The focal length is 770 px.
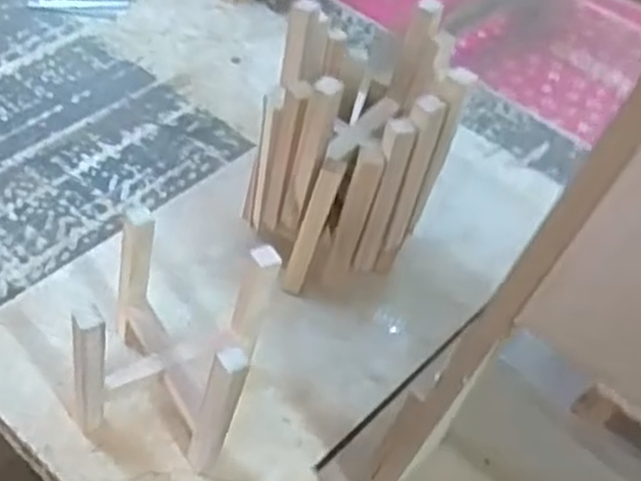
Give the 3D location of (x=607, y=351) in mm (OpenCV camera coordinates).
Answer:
(142, 59, 424)

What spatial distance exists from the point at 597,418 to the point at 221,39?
0.64 m

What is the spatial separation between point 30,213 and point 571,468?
55.6 cm

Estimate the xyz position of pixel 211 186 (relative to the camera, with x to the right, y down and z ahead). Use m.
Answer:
(-0.120, -0.059, 0.839)

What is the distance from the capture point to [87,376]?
0.53 m

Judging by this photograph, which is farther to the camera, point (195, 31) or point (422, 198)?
point (195, 31)

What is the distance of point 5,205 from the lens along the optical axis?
2.480 ft

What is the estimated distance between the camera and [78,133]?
0.85m

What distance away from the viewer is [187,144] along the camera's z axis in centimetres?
88.3

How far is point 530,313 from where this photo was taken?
43.8cm

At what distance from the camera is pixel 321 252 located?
0.74m

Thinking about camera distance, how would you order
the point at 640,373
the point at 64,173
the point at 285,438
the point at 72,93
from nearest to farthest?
the point at 640,373, the point at 285,438, the point at 64,173, the point at 72,93

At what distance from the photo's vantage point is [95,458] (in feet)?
1.90

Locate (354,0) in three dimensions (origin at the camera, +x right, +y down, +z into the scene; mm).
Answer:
(38, -331, 1158)

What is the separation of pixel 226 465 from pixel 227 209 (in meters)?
0.31

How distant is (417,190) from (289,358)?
0.602 ft

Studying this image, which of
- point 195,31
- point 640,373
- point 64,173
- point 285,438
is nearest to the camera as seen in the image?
point 640,373

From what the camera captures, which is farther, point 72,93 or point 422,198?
point 72,93

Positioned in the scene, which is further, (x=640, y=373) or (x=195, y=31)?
(x=195, y=31)

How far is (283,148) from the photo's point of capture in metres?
0.66

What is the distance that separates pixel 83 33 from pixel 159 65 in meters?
0.11

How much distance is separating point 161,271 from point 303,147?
20.1 cm

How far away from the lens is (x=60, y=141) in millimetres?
836
